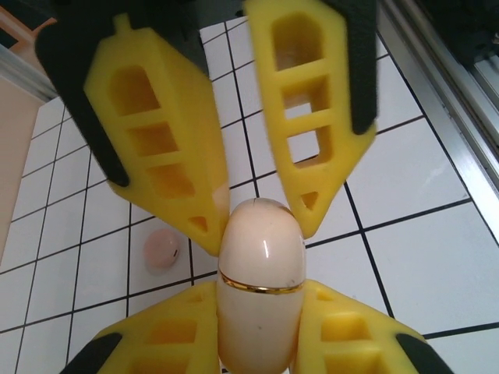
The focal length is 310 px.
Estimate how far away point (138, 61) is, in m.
0.07
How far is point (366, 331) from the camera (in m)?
0.07
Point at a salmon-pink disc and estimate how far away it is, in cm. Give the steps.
Pixel: (161, 247)
Opposite edges: (161, 229), (161, 268)
Size in pixels = 268 - 229 = 39 px
Actual size: about 4.8 cm
Depth = focal length * actual size / size in pixels = 310 * 4.8 / 39 = 38.2 cm
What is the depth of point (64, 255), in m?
0.48
